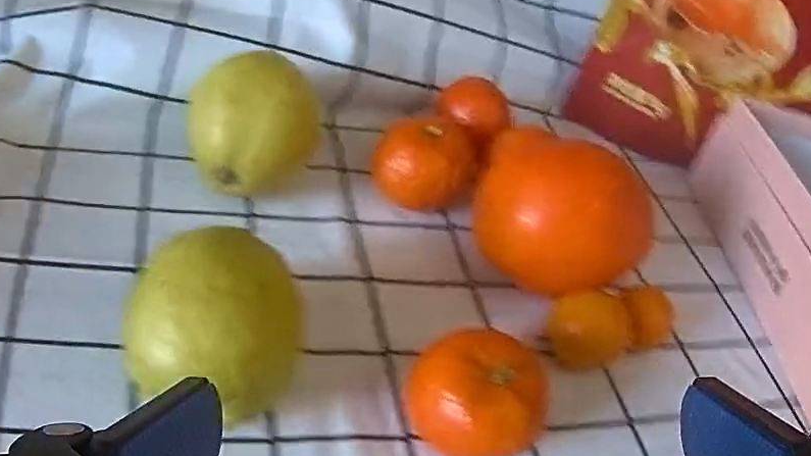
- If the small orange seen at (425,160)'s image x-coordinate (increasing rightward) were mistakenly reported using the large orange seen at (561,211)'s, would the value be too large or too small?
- too large
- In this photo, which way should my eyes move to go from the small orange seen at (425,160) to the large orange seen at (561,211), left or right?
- right
